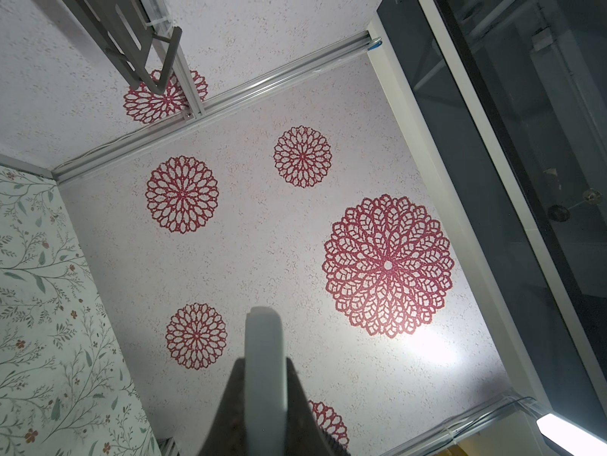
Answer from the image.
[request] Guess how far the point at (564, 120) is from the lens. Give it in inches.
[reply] 73.5 inches.
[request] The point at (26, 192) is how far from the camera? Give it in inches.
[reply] 18.3 inches.
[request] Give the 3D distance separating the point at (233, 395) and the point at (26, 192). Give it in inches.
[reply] 27.5 inches.
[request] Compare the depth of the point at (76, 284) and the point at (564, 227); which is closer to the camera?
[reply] The point at (76, 284).
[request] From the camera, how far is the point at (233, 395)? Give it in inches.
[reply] 2.9 inches.
